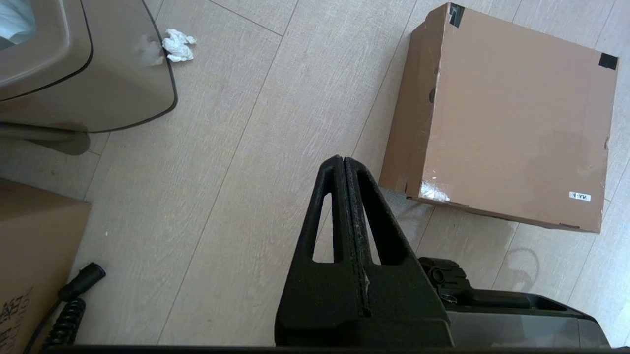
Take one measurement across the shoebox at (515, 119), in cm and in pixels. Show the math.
Physical size ≈ 35.2 cm
Edges: (398, 93), (607, 140)
Size in pixels = √((607 − 398)² + (140 − 93)²) = 214 px
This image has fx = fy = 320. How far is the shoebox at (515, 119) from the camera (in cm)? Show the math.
Depth = focal length × physical size / size in pixels = 320 × 35.2 / 214 = 52.6 cm
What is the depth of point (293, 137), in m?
0.584
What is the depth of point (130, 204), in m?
0.553
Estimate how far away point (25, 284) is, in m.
0.447
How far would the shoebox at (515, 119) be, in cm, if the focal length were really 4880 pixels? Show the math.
Depth = focal length × physical size / size in pixels = 4880 × 35.2 / 214 = 802.7 cm
